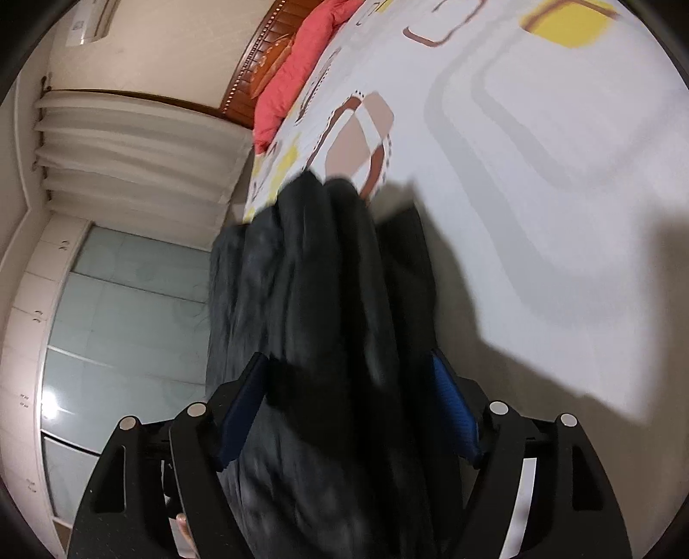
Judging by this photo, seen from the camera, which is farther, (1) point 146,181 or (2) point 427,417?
(1) point 146,181

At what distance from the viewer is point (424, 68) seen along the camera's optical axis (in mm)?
171

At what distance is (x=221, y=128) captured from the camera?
1275 mm

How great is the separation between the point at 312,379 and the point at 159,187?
2.228 meters

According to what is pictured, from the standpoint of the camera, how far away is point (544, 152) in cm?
8.5

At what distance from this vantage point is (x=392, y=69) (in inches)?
8.62

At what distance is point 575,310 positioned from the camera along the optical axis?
0.233 ft

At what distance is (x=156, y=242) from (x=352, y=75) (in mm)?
2569

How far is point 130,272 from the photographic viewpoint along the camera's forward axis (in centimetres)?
177.2

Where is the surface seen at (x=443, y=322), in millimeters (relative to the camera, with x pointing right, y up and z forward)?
(47, -16, 128)

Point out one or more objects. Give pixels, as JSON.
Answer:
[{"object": "glass-fronted wardrobe", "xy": [120, 327]}]

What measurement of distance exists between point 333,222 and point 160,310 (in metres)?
2.336

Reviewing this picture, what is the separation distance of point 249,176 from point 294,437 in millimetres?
2022

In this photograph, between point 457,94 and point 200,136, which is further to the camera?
point 200,136

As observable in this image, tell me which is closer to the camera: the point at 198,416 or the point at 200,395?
the point at 198,416

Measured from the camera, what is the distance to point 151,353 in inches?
64.14

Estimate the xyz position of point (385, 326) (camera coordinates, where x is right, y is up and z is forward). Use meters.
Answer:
(0.015, -0.015, 0.109)

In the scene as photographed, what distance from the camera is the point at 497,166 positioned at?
11.0 cm
